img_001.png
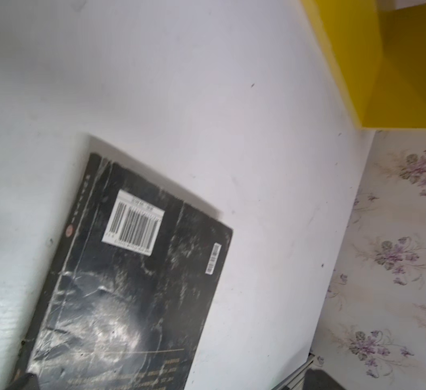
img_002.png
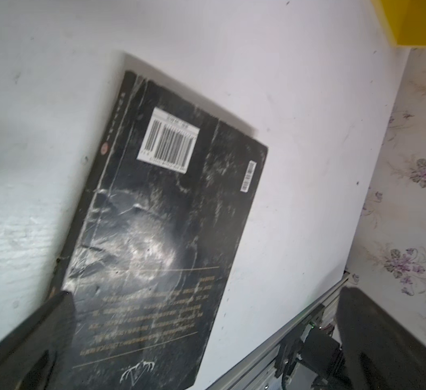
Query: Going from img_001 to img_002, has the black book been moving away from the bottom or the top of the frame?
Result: the bottom
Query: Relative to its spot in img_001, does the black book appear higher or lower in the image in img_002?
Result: higher
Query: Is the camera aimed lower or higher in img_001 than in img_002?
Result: higher
